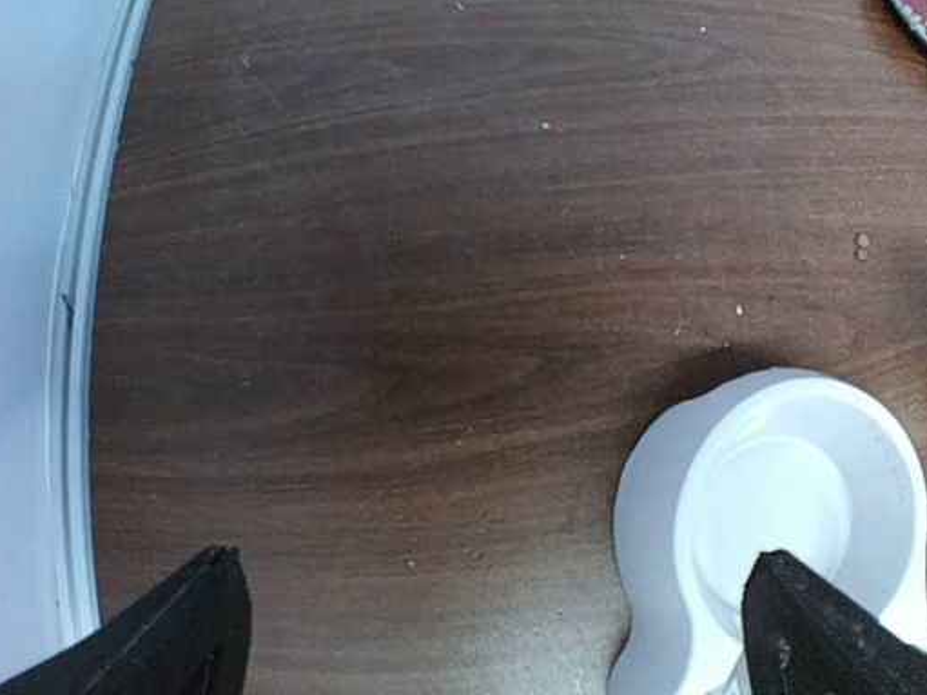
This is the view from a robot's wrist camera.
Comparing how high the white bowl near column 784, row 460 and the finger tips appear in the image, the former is higher.
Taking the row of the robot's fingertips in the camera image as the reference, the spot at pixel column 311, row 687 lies below it.
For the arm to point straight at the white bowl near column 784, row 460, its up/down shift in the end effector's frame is 11.3 cm down.
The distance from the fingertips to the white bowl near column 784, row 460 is 24.1 cm.
